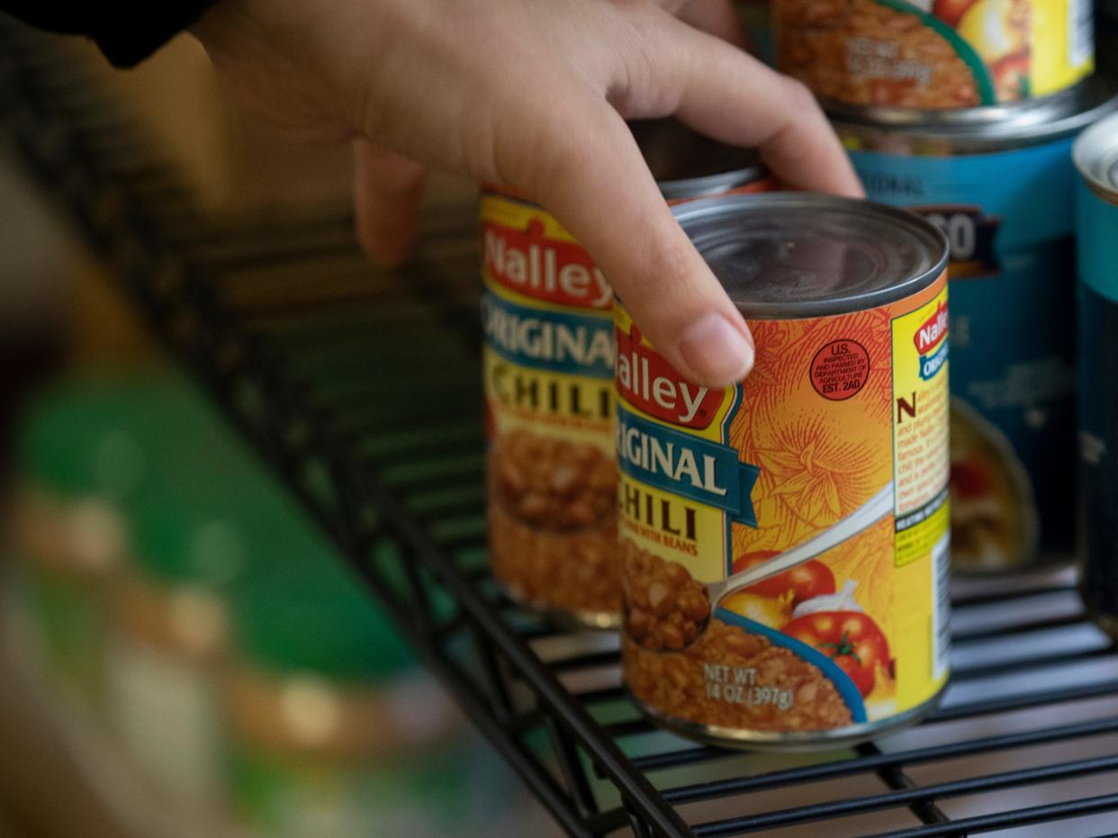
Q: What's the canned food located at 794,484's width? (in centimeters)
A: 7.5
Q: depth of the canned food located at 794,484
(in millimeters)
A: 525
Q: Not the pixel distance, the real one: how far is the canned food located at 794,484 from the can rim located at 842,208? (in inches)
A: 3.3
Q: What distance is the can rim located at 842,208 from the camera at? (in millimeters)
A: 574
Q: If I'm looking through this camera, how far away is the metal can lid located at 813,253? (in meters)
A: 0.559
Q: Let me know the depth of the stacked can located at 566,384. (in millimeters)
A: 601
